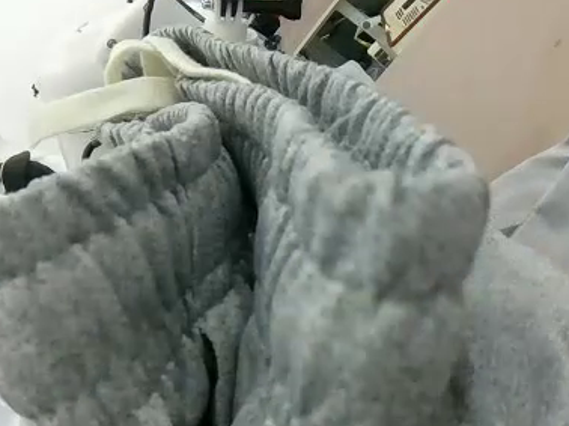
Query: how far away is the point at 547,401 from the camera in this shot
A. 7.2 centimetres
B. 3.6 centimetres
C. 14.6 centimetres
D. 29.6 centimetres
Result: A
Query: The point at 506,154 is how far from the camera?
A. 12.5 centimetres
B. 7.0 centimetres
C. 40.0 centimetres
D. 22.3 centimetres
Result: C
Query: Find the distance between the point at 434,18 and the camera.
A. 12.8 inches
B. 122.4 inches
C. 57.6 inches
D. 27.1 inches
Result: D
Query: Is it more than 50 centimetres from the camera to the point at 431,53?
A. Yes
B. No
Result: A
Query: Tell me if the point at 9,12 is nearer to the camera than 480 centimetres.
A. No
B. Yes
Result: B
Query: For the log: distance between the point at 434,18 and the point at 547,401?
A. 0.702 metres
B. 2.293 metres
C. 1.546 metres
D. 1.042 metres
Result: A
